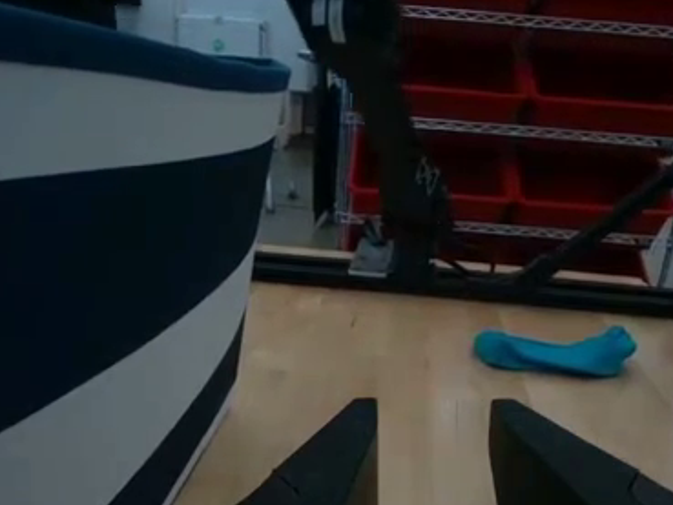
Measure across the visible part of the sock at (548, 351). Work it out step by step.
Real size ~ 16.3 cm
Opposite edges: (473, 351), (633, 351)
Size in pixels = 633 - 473 = 160 px
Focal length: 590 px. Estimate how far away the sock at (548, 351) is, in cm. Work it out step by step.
Distance from the camera = focal length * real size / size in pixels = 590 * 16.3 / 160 = 60.1 cm
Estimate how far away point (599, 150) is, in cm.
109.3
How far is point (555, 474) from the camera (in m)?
0.08
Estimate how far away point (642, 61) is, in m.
1.05
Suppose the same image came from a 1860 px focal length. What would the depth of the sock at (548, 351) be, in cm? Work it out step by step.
Distance from the camera = focal length * real size / size in pixels = 1860 * 16.3 / 160 = 189.5 cm
